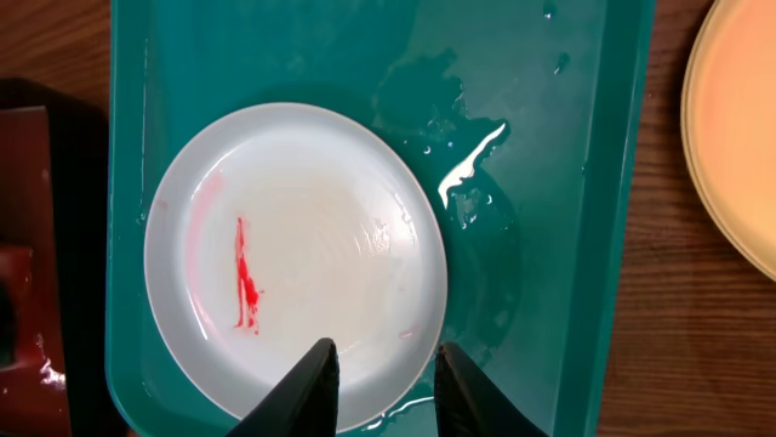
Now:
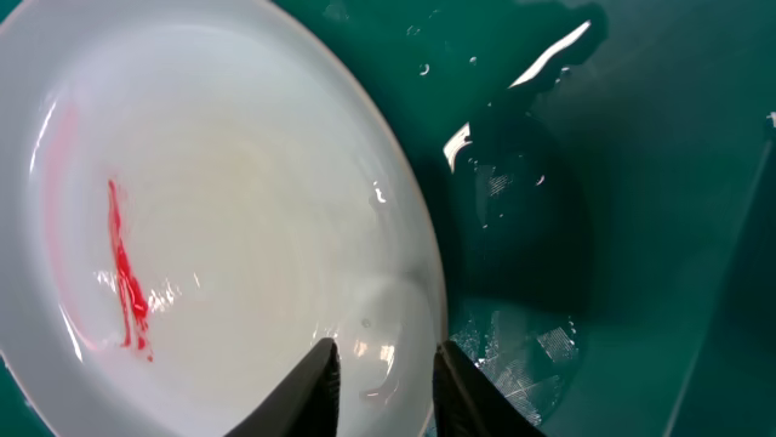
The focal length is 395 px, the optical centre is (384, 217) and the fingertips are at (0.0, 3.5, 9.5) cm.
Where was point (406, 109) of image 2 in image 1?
[419, 169]
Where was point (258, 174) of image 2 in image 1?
[337, 207]
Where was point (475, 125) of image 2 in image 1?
[454, 175]
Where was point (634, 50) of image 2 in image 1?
[524, 138]
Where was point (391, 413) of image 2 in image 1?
[416, 344]
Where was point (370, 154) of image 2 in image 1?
[401, 192]
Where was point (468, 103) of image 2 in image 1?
[449, 164]
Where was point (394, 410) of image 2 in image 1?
[418, 342]
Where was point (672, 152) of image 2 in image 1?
[548, 184]
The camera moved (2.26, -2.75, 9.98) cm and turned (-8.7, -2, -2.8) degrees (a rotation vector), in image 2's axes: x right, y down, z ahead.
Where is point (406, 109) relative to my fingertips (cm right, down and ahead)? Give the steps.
Match in image 1: (419, 169)
Lens distortion: small
With the camera's turn undone = (419, 169) rotated by (8.7, 2, 2.8) degrees = (438, 108)
Disparity in x = 438 − 406 = 32 px
Pixels from centre = 438 − 384 = 54 px
Depth = (focal length × move right − pixels from centre × move ahead) / disparity = (395 × 2.26 − 54 × 9.98) / 32 = (892.7 − 538.92) / 32 = 353.78 / 32 = 11.1 cm
Right of the camera = (x − centre x) × depth / focal length = (406 − 384) × 11.1 / 395 = 0.6 cm
Down from the camera = (y − centre y) × depth / focal length = (109 − 217) × 11.1 / 395 = -3.0 cm
From the fingertips = (right, down, depth) − fingertips = (0.6, -3.0, 11.1) − (0.0, 3.5, 9.5) = (0.6, -6.5, 1.6) cm
Would the fingertips close on that exact spot? no
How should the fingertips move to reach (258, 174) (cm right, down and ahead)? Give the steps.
Match in image 1: (337, 207)
Lens distortion: small
With the camera's turn undone = (337, 207) rotated by (8.7, 2, 2.8) degrees = (352, 144)
Disparity in x = 352 − 258 = 94 px
Pixels from centre = 352 − 384 = -32 px
Depth = (focal length × move right − pixels from centre × move ahead) / disparity = (395 × 2.26 − (-32) × 9.98) / 94 = (892.7 − (-319.36)) / 94 = 1212.06 / 94 = 12.9 cm
Right of the camera = (x − centre x) × depth / focal length = (258 − 384) × 12.9 / 395 = -4.1 cm
Down from the camera = (y − centre y) × depth / focal length = (174 − 217) × 12.9 / 395 = -1.4 cm
From the fingertips = (right, down, depth) − fingertips = (-4.1, -1.4, 12.9) − (0.0, 3.5, 9.5) = (-4.1, -4.9, 3.4) cm
Would the fingertips close on that exact spot? no
